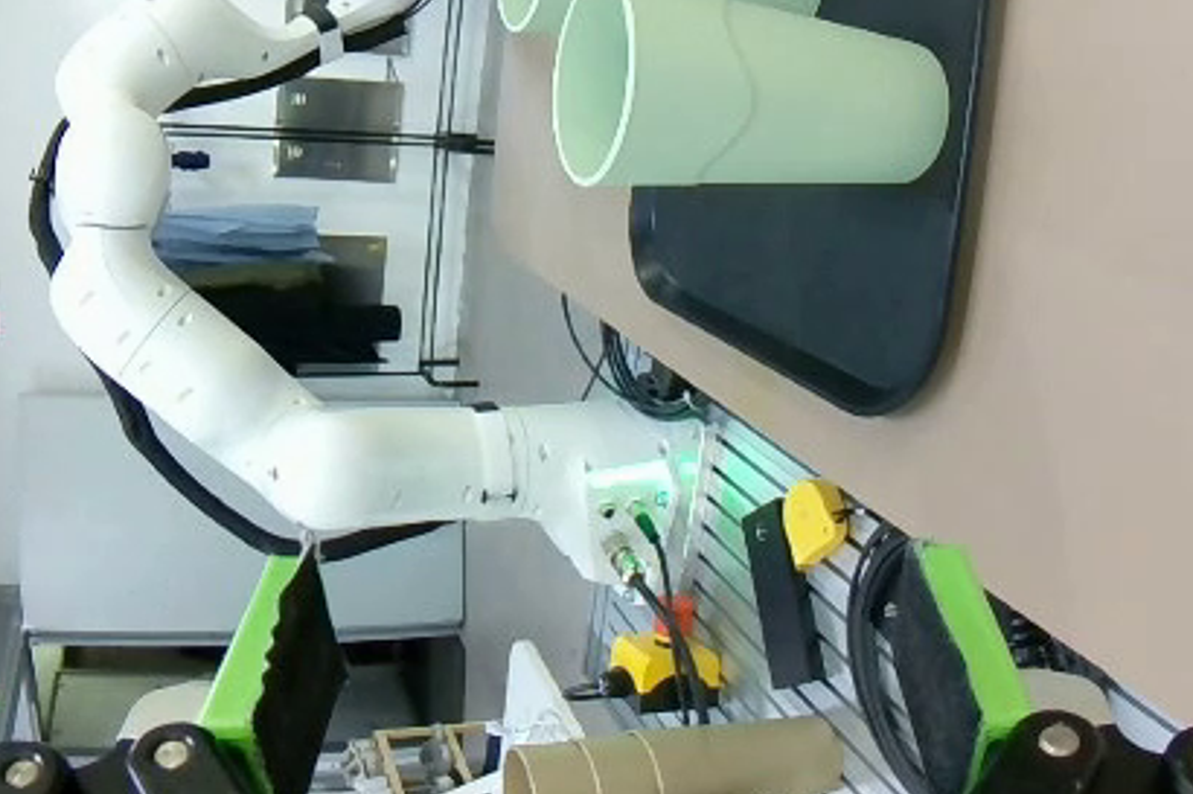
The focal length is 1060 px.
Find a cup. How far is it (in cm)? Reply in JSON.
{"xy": [688, 85], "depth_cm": 38.6}
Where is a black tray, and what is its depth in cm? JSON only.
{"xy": [824, 280], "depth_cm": 53.6}
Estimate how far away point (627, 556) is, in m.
0.969
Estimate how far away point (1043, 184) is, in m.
0.393
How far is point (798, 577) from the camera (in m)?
0.799
